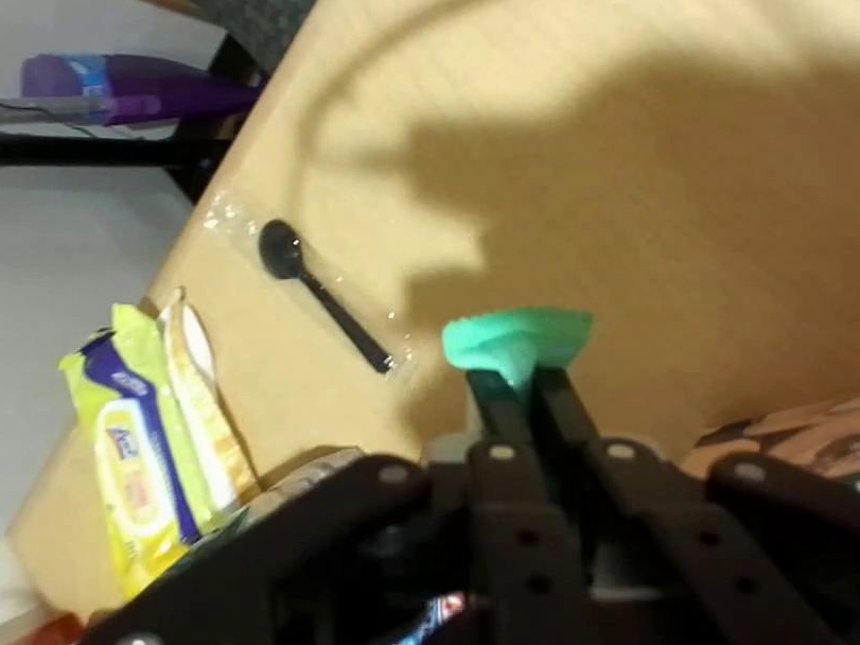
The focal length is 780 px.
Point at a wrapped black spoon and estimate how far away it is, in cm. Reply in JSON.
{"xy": [335, 310], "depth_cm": 53.7}
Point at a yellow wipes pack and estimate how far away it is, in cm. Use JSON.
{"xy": [133, 463], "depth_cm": 64.0}
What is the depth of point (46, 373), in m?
1.04
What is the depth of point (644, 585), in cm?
10.9
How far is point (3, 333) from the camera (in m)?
1.04
